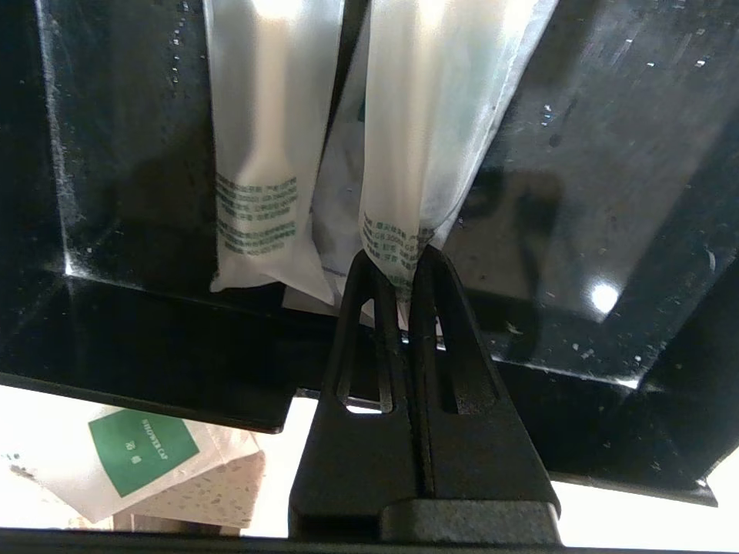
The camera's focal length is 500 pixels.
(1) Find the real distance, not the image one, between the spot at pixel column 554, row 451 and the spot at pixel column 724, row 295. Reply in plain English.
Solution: Around 2.7 in, point to point.
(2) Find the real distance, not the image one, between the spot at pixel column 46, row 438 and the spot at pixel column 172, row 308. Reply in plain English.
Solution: Around 2.3 in, point to point.
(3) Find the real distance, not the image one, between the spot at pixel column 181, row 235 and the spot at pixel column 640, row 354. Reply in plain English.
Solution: Around 5.9 in, point to point.
